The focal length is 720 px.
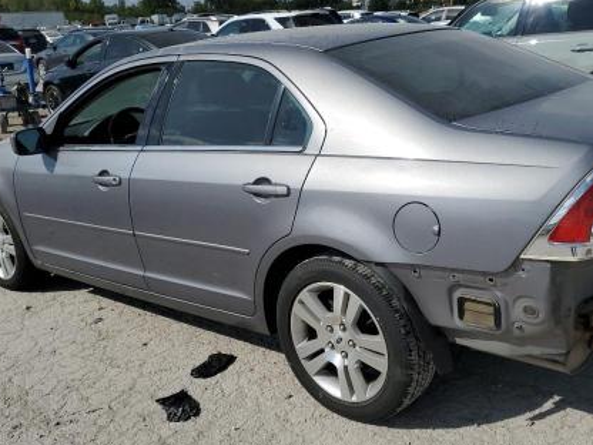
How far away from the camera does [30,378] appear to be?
12.7 ft

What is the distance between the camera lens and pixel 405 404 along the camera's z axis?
2962 millimetres

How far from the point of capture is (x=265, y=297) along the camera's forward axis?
3.38 m

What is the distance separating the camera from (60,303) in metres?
4.85

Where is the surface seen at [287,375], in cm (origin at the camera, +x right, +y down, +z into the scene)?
(-5, 77, 363)

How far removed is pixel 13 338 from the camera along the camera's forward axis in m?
4.37

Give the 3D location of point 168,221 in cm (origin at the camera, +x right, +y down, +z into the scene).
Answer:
(-64, 0, 363)

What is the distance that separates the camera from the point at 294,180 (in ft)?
10.0

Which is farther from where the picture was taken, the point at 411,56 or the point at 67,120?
the point at 67,120

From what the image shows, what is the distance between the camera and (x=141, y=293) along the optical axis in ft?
13.3

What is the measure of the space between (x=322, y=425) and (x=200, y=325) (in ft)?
4.41

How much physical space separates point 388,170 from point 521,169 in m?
0.51

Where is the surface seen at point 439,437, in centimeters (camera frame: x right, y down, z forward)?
(60, 89, 301)

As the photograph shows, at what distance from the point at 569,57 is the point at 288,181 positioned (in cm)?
559

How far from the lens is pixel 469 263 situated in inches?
102

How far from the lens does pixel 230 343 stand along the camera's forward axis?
4.06 m

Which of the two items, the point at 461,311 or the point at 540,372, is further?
the point at 540,372

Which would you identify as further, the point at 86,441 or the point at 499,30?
the point at 499,30

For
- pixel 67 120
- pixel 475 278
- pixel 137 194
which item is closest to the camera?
pixel 475 278

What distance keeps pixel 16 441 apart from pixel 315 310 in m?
1.48

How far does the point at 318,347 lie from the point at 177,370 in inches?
38.6

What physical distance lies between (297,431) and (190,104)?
5.58 feet

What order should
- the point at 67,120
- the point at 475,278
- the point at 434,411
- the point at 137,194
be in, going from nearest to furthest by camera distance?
the point at 475,278
the point at 434,411
the point at 137,194
the point at 67,120
